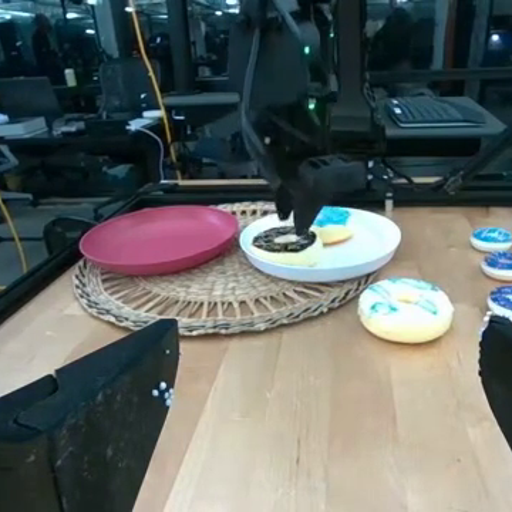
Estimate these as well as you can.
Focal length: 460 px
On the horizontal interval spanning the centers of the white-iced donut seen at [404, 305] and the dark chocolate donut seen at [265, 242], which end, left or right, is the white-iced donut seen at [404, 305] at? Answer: right
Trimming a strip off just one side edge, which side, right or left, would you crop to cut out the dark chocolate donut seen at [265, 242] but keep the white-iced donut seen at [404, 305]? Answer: left
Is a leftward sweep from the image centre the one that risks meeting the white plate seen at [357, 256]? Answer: no
